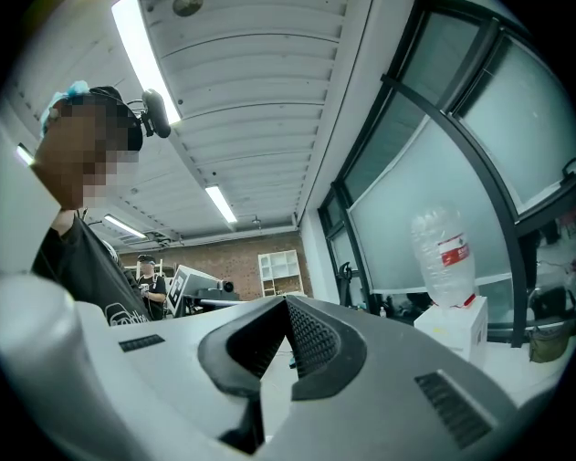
### closer one? pixel <214, 233> / pixel <396, 130>
Between pixel <214, 233> and pixel <396, 130>, the one more in the foreground is pixel <396, 130>.

### Say which is more distant from the camera: pixel <271, 188> or pixel <225, 246>.
Comparing pixel <225, 246> and pixel <271, 188>, the more distant object is pixel <225, 246>.

### Distance of pixel <292, 250> from the lens?
The depth at pixel <292, 250> is 366 cm.

### what is distance of pixel <164, 174> to the camera
The depth at pixel <164, 174> is 155 cm.

### Could you estimate how far pixel <379, 114> is from the camera?
The range from the camera to pixel <379, 114> is 104 cm.

### Pixel <271, 188> to pixel <396, 130>, how far?
Measured in 3D, the distance from pixel <271, 188> to pixel <396, 130> is 208 cm.

